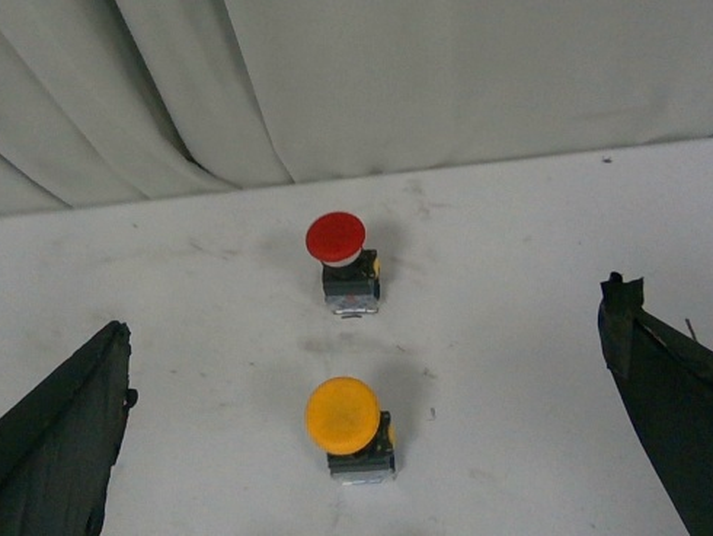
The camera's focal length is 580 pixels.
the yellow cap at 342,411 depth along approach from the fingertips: 12.0 centimetres
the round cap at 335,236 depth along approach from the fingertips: 22.5 centimetres
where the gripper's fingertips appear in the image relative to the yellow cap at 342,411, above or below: above
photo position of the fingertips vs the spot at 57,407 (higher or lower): higher
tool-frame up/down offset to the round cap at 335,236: 13.5 centimetres down
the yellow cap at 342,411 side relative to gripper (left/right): right
